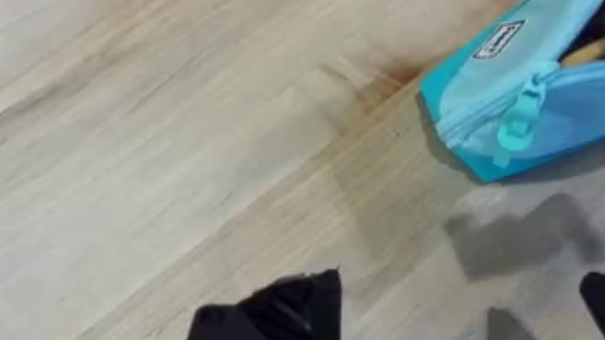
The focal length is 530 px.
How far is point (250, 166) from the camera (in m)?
0.317
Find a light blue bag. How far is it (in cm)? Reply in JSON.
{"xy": [519, 109], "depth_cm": 25.8}
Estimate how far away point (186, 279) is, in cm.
29.6
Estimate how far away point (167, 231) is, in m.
0.302
